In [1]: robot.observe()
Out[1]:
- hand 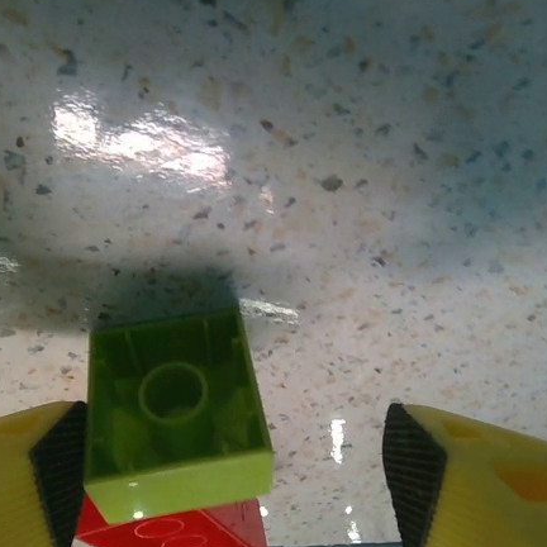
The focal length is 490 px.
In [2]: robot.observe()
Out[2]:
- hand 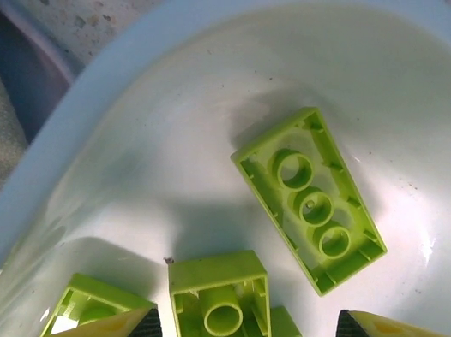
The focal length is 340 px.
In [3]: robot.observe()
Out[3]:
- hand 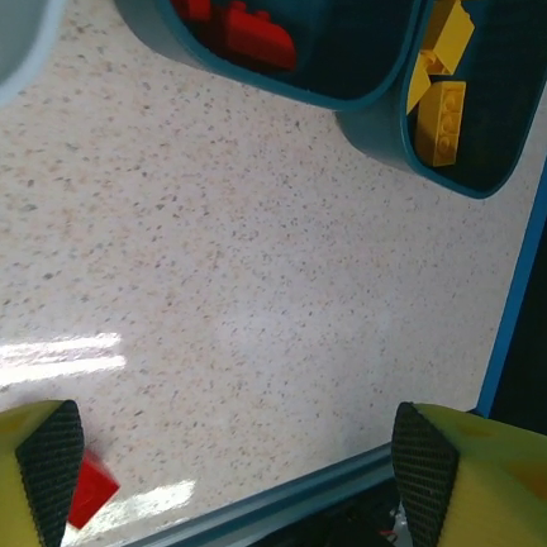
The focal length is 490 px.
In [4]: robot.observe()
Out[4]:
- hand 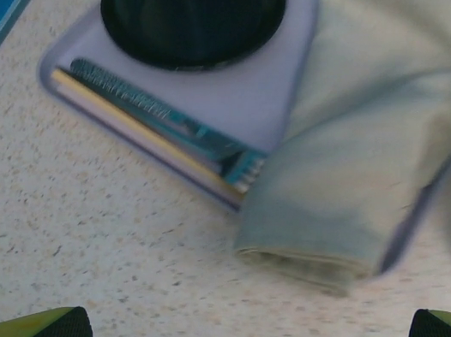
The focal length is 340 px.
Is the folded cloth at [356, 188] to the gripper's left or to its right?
Right.
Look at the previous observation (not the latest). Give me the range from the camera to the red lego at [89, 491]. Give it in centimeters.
27 cm.
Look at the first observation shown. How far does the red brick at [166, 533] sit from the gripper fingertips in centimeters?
6 cm.
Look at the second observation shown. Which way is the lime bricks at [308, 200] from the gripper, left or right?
Right.
